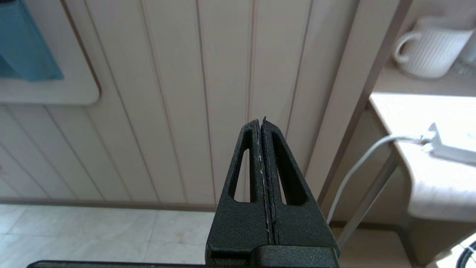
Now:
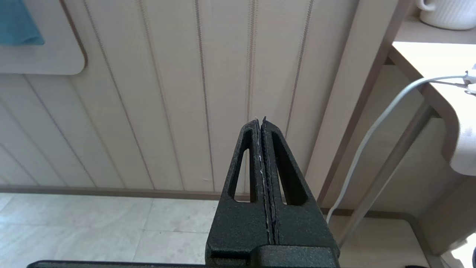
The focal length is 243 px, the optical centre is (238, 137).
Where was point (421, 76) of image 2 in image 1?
[390, 133]
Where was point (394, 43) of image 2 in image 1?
[371, 96]
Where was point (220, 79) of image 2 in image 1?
[221, 108]
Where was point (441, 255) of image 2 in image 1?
[427, 265]
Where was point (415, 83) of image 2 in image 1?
[384, 139]
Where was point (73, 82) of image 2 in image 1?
[87, 110]
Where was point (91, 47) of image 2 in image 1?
[105, 81]
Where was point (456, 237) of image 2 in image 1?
[441, 249]
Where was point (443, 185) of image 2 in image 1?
hidden
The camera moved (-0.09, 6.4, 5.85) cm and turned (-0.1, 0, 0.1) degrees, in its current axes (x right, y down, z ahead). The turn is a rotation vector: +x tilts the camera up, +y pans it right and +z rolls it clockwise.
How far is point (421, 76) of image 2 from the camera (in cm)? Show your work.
In image 1: (390, 133)
Lens distortion: small
Without the rotation = (390, 133) rotated by (0.1, 0, -0.1) degrees = (390, 132)
Parallax in y = 132 - 76 = 56 px
Pixels from centre = 132 - 137 = -5 px
Depth = (focal length * move down - pixels from centre * move ahead) / parallax = (243 * 6.4 - (-5) * 5.85) / 56 = (1555.2 - (-29.25)) / 56 = 1584.45 / 56 = 28.3 cm
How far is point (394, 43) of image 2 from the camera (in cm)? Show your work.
In image 1: (371, 96)
Lens distortion: small
Without the rotation = (371, 96) rotated by (0.1, 0, -0.1) degrees = (371, 95)
Parallax in y = 95 - 43 = 52 px
Pixels from centre = 95 - 137 = -42 px
Depth = (focal length * move down - pixels from centre * move ahead) / parallax = (243 * 6.4 - (-42) * 5.85) / 52 = (1555.2 - (-245.7)) / 52 = 1800.9 / 52 = 34.6 cm
